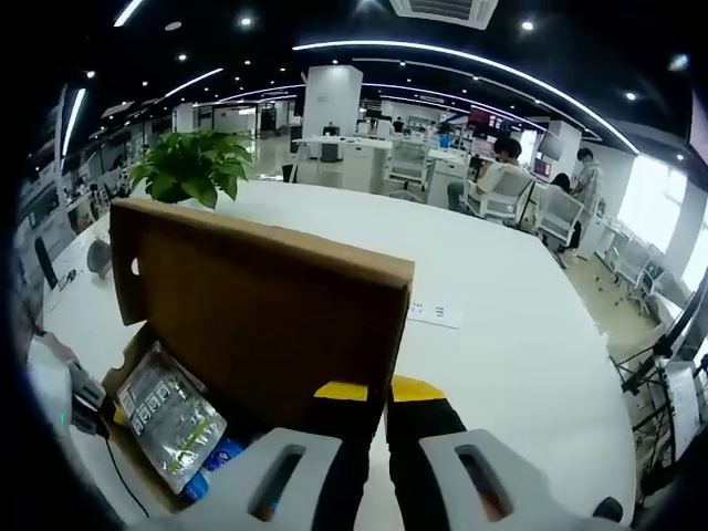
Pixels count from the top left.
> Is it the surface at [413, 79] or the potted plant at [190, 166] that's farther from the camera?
the surface at [413, 79]
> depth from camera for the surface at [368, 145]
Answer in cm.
259 centimetres
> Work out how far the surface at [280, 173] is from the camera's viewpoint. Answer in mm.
3492 millimetres
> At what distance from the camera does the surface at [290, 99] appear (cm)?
426 centimetres
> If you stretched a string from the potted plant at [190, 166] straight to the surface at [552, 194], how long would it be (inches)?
111 inches
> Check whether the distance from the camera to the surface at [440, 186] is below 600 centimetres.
yep
